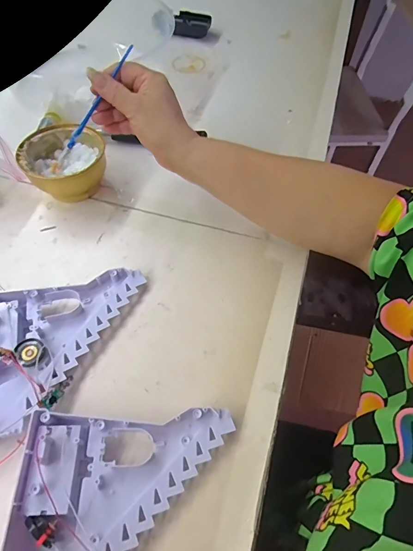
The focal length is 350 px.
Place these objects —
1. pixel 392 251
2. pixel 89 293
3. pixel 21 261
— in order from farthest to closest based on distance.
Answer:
pixel 21 261, pixel 89 293, pixel 392 251

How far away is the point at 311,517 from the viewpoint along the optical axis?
0.993 feet

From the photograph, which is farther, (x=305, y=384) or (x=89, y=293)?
(x=305, y=384)

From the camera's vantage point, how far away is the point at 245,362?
33.2cm

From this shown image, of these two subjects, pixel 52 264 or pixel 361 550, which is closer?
pixel 361 550

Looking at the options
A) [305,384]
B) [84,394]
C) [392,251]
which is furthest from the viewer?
[305,384]

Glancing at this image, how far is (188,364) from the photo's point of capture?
1.079 feet

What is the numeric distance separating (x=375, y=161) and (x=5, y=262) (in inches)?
42.58

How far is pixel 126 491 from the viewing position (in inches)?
10.41

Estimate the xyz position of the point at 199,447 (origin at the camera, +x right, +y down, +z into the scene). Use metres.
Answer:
(-0.005, 0.138, 0.281)

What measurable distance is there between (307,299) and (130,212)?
0.79 m

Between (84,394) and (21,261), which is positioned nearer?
(84,394)

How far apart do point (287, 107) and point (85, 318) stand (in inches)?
17.67

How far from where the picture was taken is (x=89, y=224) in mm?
421

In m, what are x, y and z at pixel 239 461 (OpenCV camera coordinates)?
(0.027, 0.151, 0.284)

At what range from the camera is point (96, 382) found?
0.32m

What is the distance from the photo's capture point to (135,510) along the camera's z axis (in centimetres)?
25.7

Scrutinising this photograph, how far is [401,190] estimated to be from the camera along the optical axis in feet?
0.98

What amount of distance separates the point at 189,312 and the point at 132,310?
60mm

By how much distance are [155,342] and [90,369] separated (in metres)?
0.07

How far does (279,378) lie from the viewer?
324 millimetres

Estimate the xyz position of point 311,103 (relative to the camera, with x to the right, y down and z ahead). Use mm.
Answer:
(169, -277, 563)

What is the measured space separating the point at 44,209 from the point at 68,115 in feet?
0.51
